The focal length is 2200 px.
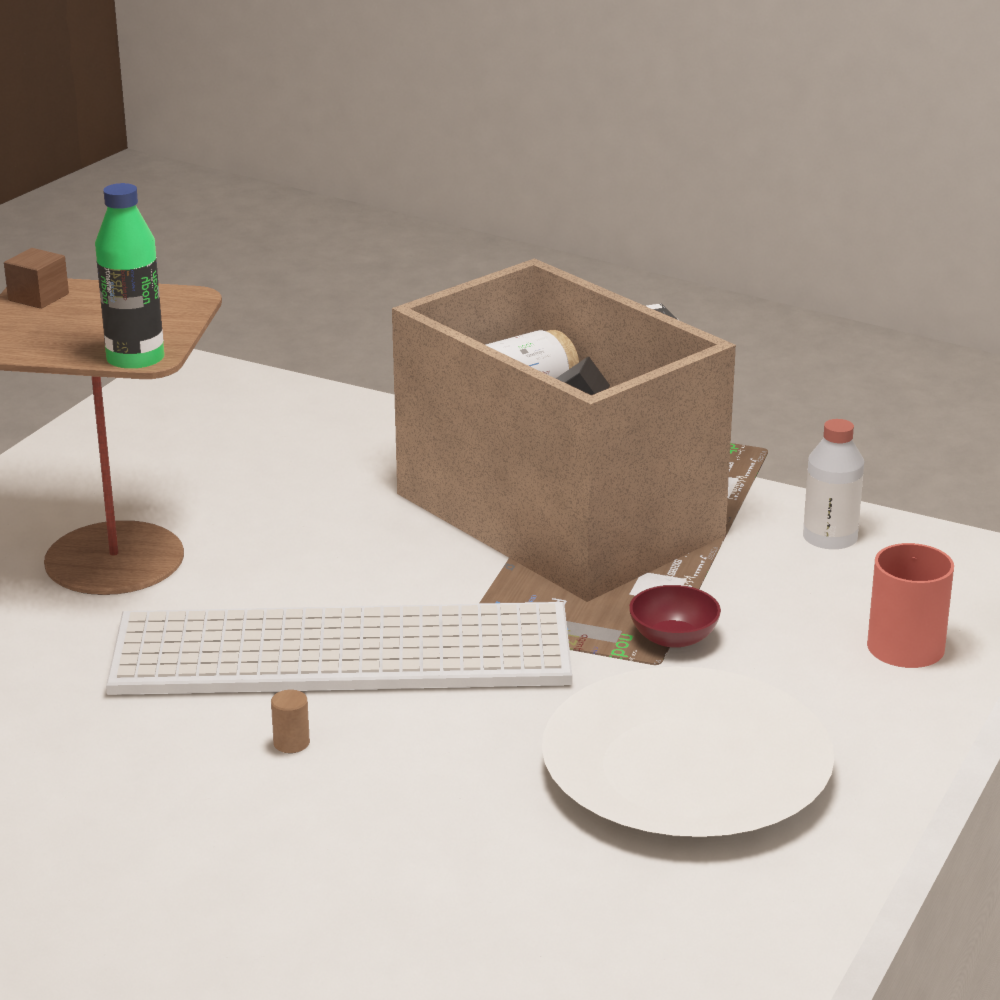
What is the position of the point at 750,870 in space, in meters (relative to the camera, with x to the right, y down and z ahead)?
(0.208, 0.307, 1.824)

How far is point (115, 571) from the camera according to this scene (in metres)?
2.236

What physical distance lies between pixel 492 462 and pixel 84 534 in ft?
1.440

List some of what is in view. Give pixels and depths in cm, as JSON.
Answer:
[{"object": "keyboard", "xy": [340, 648], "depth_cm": 209.3}, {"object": "cylinder", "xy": [290, 721], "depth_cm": 195.3}]

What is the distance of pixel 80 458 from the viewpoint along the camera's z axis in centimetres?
246.9

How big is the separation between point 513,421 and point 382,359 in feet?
8.044

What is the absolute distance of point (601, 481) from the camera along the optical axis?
2.138 metres

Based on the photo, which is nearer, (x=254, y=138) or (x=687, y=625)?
(x=687, y=625)

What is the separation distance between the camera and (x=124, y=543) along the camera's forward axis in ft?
7.498

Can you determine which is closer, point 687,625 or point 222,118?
point 687,625

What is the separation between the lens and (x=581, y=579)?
2186 millimetres

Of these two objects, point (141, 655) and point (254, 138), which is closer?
point (141, 655)

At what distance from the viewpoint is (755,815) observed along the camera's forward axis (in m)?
1.869

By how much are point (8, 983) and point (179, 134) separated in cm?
416.2

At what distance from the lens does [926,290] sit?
4657mm

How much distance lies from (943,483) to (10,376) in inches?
75.04

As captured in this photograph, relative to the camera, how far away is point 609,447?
6.979 feet

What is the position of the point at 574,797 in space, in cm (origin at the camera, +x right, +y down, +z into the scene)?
(6.3, 25.3, 187.2)
